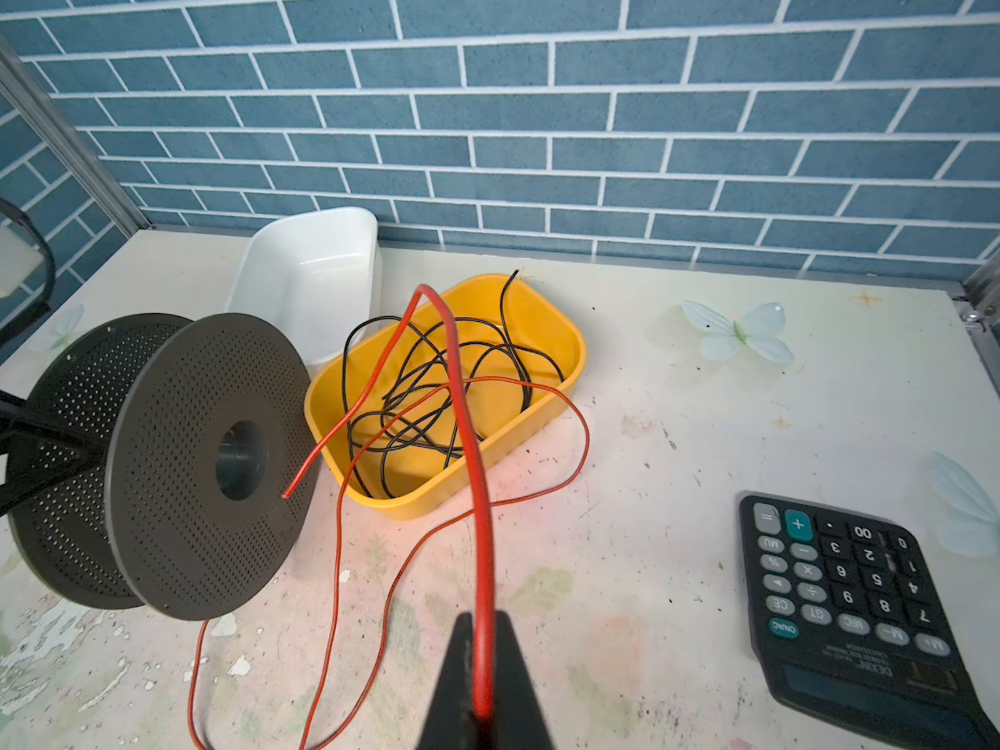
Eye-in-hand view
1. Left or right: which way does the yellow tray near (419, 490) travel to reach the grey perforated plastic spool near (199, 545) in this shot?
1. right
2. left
2
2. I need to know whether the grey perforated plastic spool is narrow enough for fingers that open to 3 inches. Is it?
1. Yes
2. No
2
